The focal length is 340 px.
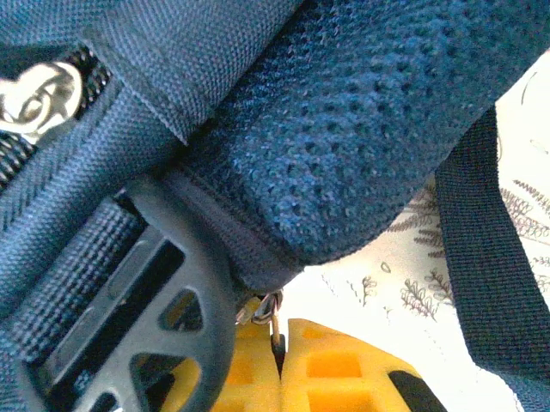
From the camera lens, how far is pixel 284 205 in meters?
0.064

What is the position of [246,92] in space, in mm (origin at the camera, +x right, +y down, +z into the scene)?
(-7, -25, 72)

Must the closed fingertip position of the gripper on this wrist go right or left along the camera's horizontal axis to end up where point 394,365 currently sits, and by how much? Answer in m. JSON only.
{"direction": "right", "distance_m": 0.021}

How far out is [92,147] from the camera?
0.062m

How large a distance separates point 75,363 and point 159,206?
3.3 cm

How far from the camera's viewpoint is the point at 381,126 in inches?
2.48

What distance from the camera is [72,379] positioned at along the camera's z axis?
0.062 metres

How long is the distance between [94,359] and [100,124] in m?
0.044

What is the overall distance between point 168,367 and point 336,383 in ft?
0.102

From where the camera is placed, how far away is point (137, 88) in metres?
0.060

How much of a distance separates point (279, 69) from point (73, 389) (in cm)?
7.5

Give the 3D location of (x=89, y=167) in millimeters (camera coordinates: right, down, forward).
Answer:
(-35, -7, 63)

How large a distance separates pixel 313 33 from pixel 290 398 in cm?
7.1

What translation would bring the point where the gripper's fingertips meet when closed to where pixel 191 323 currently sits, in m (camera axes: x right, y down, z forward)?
(-0.017, -0.015, -0.034)

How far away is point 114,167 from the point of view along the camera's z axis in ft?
0.210

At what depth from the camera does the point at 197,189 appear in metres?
0.068

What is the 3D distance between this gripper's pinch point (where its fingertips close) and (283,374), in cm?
2.9

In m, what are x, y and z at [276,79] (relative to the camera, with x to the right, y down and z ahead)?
(0.000, -0.027, 0.072)

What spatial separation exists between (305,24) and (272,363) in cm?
7.1

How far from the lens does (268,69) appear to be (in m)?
0.072

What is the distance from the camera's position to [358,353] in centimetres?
7.0
